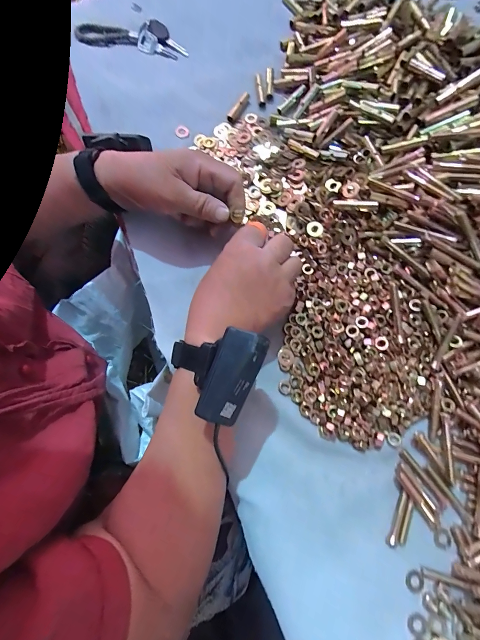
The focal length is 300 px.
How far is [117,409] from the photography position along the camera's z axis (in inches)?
16.42

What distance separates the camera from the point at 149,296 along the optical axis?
1.096 feet

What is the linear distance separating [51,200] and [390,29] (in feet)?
1.406

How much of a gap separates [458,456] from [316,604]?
18.0 centimetres

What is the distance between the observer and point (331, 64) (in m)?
0.370

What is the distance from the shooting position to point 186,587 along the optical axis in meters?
0.216

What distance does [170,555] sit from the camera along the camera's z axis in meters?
0.221

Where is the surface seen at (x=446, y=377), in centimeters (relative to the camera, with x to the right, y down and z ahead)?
(20.3, 5.7, 29.7)

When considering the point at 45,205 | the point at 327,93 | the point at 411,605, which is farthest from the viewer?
the point at 327,93

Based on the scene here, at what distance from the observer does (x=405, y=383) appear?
0.294m

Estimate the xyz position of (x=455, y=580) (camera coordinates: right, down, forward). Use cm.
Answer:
(18.4, 22.3, 26.0)

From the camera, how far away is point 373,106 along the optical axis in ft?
1.088

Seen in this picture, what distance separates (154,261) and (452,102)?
13.74 inches

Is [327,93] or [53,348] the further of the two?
[327,93]

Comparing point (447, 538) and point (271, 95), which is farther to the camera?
point (271, 95)

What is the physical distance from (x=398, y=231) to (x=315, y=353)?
0.152m

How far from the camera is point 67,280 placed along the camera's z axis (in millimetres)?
432

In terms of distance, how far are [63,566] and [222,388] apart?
0.141 meters

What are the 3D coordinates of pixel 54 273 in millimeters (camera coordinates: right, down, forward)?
(-253, -63, 412)

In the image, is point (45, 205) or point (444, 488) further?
point (45, 205)

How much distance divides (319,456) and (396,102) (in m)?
0.377

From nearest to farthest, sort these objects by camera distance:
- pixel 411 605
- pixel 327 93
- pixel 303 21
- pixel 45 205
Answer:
1. pixel 411 605
2. pixel 45 205
3. pixel 327 93
4. pixel 303 21

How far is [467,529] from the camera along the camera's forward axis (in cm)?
27.4
